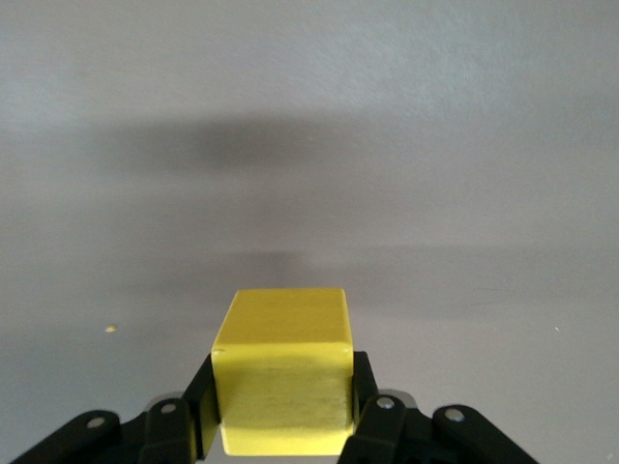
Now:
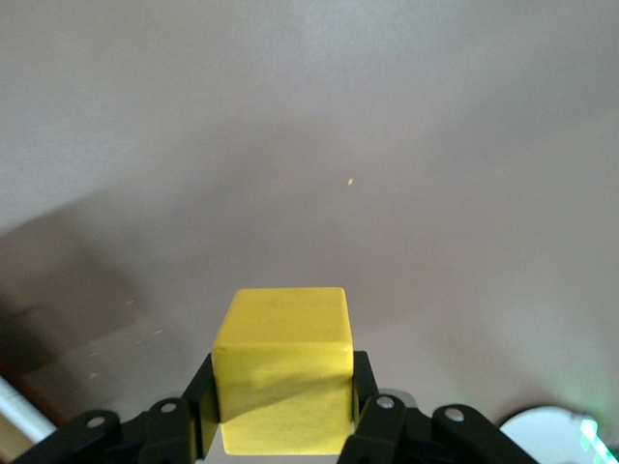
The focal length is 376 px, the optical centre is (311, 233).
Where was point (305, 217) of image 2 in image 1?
[37, 341]
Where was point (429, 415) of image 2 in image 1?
on the gripper
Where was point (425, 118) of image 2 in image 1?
[248, 280]
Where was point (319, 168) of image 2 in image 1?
[72, 285]
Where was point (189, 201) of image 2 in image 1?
out of view
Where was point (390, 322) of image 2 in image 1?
out of view
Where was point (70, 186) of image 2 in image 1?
out of view
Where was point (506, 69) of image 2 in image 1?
[388, 261]
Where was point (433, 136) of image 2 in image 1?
hidden
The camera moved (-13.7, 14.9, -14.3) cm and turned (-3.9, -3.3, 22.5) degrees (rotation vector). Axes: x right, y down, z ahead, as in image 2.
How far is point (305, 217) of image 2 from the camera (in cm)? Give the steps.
Same point in image 1: (37, 341)
Lens distortion: small
Corrected for the turn = (37, 341) rotated by (3.9, 3.3, -22.5) degrees = (127, 397)
Shift in y = 397 − 217 = 180 px
Pixels from centre = 397 − 233 = 164 px
Depth = (focal length × move down − pixels from centre × move ahead) / shift = (376 × 14.9 − 164 × (-14.3)) / 180 = (5602.4 − (-2345.2)) / 180 = 7947.6 / 180 = 44.2 cm
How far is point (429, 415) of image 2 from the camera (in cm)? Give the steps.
Same point in image 1: it moves with the camera, so can't triangulate
Depth by eye ≈ 56.8 cm
